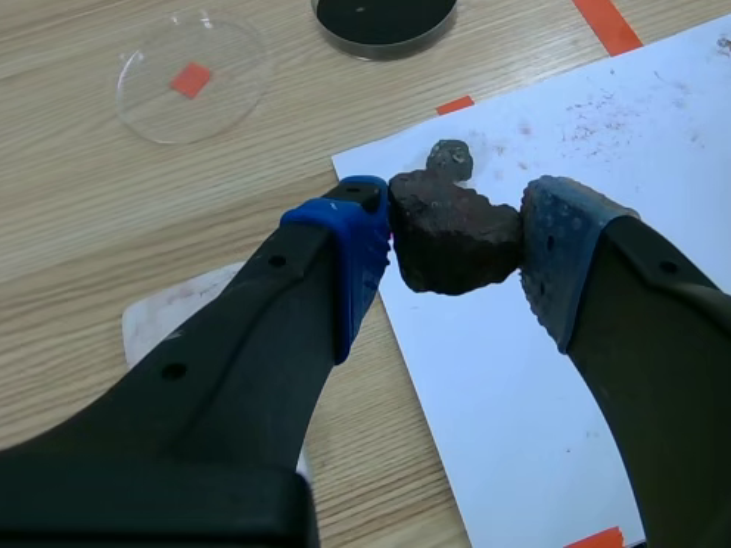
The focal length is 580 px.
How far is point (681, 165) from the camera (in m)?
0.284
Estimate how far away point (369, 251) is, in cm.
12.9
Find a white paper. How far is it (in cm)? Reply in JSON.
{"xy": [691, 224], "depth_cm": 27.0}
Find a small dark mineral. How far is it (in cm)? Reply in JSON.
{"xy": [450, 155], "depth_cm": 27.9}
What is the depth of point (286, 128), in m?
0.315
